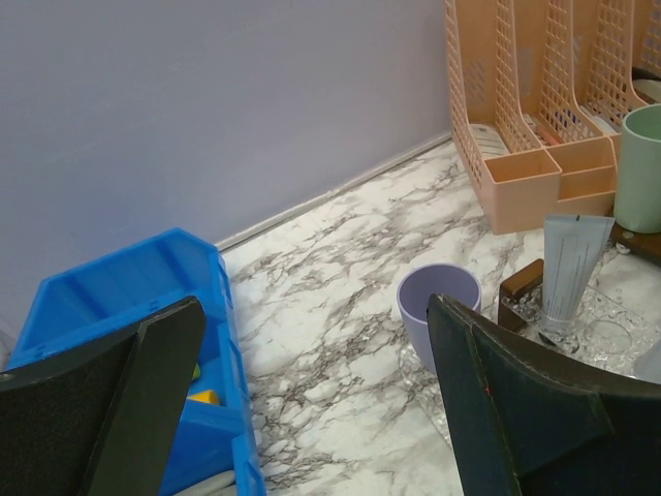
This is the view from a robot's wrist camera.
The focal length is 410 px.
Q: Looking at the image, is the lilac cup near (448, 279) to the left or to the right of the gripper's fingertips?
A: Right
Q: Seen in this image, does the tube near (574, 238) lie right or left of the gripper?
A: Right
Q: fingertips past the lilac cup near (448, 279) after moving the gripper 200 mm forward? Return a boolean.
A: True
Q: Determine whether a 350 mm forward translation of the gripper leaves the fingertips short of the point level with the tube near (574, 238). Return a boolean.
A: False
